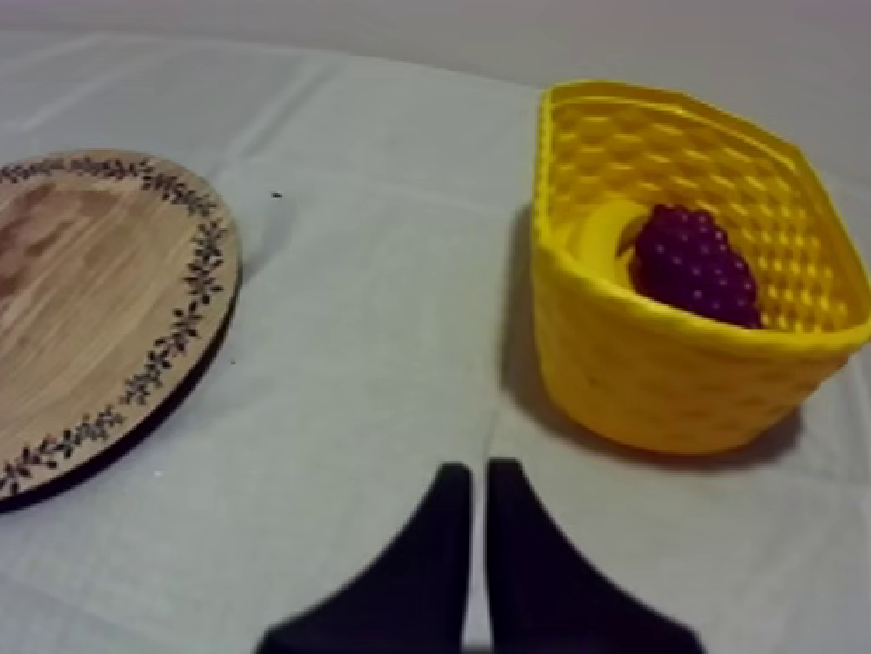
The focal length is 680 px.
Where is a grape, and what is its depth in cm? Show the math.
Location: (694, 261)
Edge pixels: (633, 242), (754, 280)
Size in pixels = sqrt((754 - 633)^2 + (280 - 242)^2) = 127 px
Real size: about 8.0 cm
Distance from the camera = focal length * real size / size in pixels = 680 * 8.0 / 127 = 42.8 cm
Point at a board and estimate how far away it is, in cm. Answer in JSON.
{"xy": [96, 261], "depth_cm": 36.2}
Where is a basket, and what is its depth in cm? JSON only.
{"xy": [685, 374], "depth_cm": 27.7}
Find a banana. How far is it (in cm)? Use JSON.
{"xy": [597, 235], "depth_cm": 42.1}
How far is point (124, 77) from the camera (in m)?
0.534
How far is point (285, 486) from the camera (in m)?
0.291
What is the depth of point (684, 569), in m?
0.294
